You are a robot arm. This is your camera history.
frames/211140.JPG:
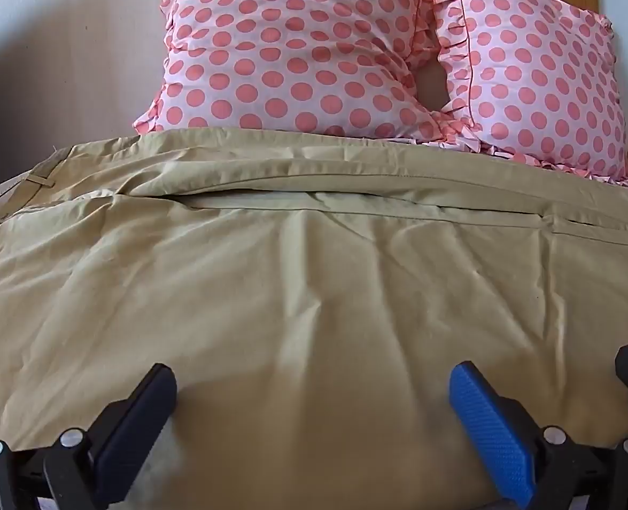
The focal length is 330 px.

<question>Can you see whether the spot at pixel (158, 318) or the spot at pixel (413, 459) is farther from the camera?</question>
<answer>The spot at pixel (158, 318).</answer>
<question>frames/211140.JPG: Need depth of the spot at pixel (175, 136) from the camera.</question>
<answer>Approx. 382 mm.</answer>
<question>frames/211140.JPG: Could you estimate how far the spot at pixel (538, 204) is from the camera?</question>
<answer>Approx. 233 mm.</answer>
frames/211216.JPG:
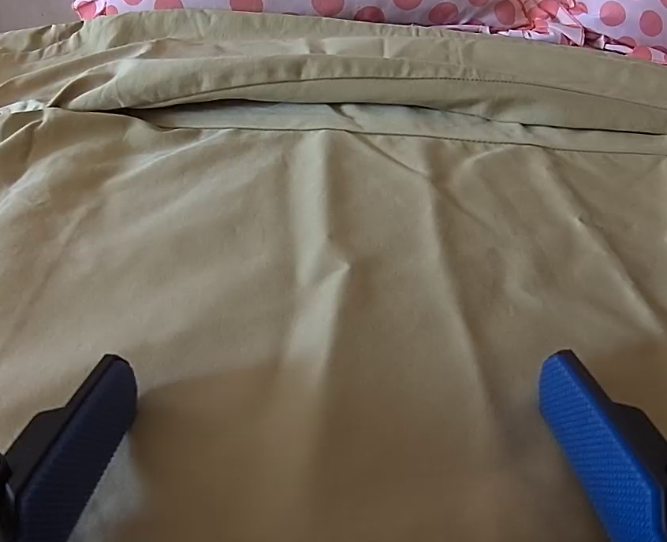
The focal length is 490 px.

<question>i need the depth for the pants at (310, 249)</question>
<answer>Approx. 155 mm.</answer>
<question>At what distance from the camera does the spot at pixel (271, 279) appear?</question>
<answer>Approx. 144 mm.</answer>
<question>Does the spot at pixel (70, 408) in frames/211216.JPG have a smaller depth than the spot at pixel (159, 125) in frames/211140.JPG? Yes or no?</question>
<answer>Yes.</answer>
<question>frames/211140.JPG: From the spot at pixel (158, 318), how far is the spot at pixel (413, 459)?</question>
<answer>Approx. 121 mm.</answer>
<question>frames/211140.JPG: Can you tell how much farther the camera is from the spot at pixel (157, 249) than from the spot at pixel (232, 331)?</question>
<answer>Approx. 56 mm.</answer>
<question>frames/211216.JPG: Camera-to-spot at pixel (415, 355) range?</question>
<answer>Approx. 122 mm.</answer>
